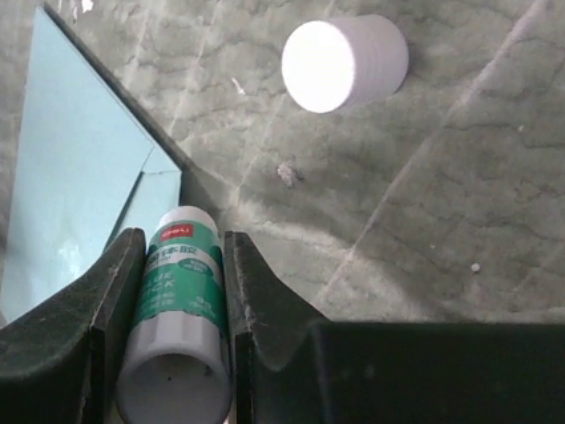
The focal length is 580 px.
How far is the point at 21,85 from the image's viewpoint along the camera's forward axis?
0.266 metres

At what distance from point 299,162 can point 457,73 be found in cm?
5.0

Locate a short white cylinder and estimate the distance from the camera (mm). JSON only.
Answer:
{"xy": [343, 64], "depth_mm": 118}

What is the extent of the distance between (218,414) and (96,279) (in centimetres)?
3.2

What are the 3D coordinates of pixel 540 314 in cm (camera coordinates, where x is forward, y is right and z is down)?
(12.8, 5.3, 2.1)

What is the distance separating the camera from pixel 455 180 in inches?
5.19

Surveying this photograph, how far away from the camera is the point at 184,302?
0.352 feet

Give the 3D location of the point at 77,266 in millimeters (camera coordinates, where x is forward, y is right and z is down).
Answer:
(270, -99, 26)

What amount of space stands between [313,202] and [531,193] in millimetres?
57

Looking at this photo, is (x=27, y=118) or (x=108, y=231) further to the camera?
(x=27, y=118)

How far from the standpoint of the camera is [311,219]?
0.536 ft

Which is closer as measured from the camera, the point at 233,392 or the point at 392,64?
the point at 233,392

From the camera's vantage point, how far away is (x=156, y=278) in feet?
0.385

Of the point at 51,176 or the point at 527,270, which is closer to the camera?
the point at 527,270

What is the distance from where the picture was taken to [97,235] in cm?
24.8

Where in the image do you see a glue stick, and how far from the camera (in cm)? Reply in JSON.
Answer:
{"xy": [176, 319], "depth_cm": 10.1}

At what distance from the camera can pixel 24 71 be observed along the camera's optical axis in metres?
0.259

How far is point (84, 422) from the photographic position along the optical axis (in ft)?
0.229

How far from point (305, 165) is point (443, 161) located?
0.040 meters
